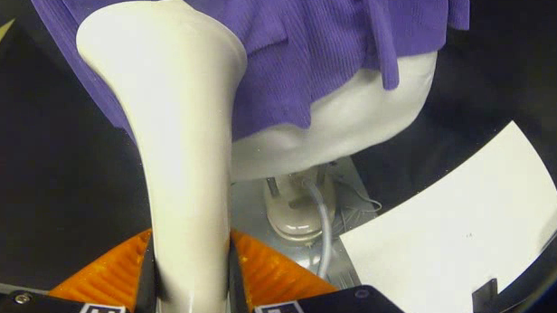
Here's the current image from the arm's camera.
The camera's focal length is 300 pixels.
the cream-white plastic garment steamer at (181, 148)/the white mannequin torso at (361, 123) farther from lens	white mannequin torso
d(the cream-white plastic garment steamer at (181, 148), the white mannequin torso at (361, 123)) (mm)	229
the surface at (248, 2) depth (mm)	179
